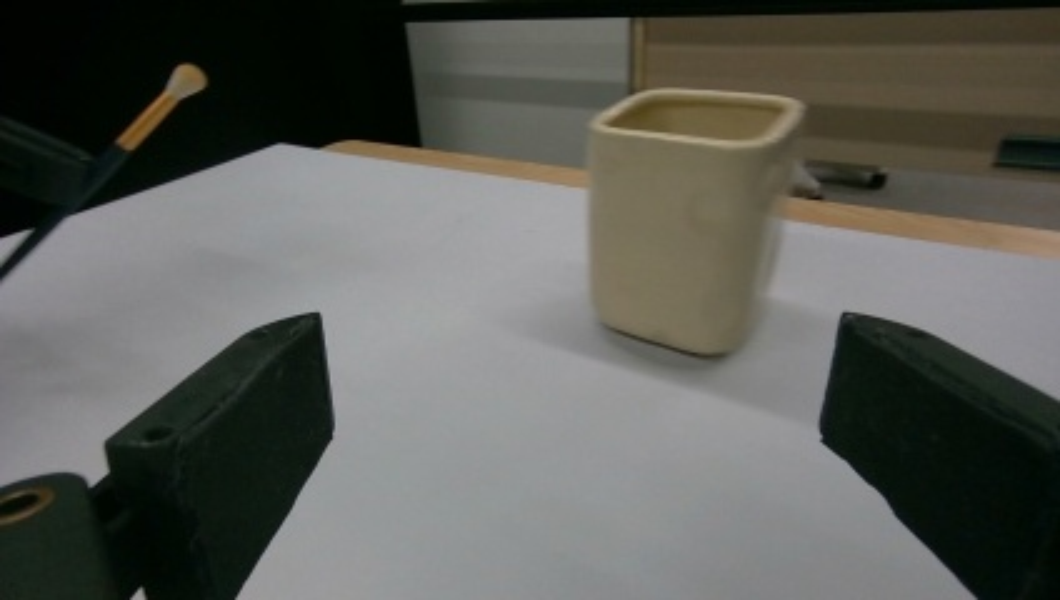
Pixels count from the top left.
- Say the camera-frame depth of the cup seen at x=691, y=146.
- 21.0 centimeters
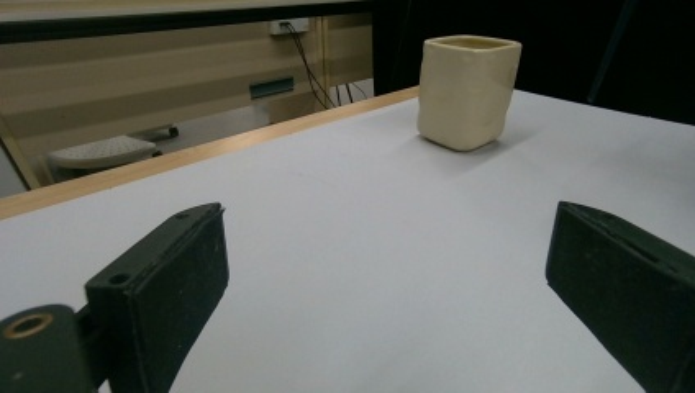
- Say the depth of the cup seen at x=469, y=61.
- 33.6 centimeters
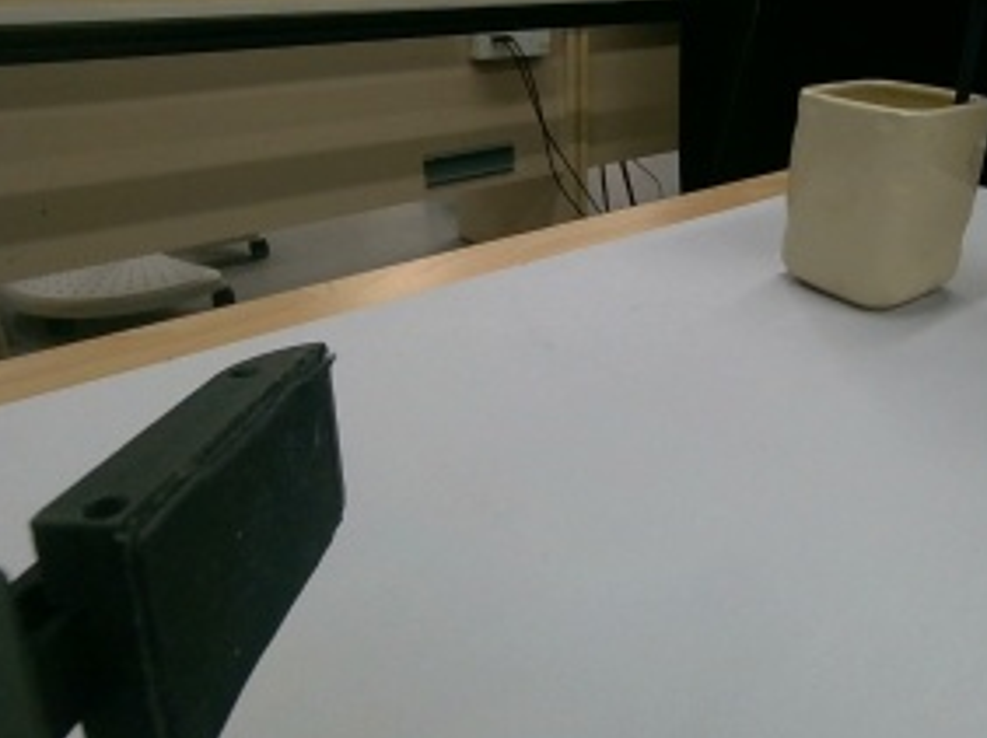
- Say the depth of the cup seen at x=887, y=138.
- 36.7 centimeters
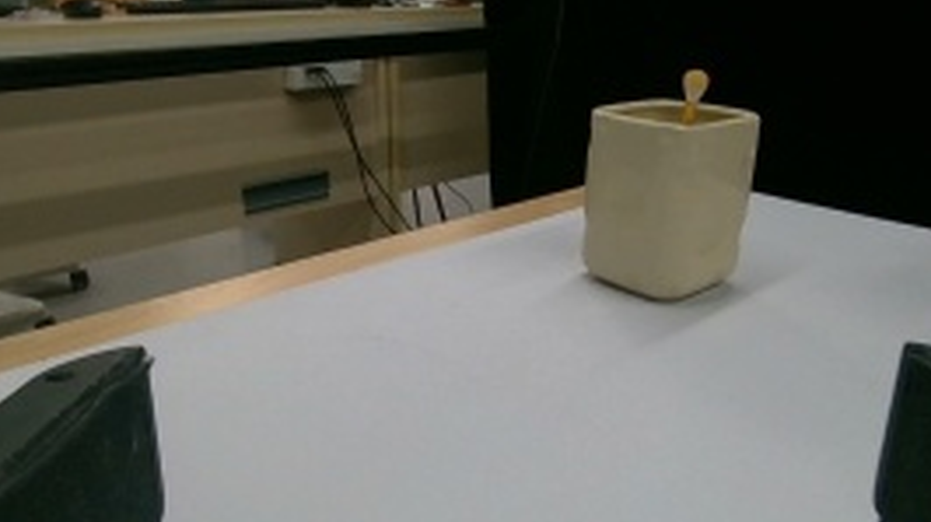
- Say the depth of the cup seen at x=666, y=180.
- 43.0 centimeters
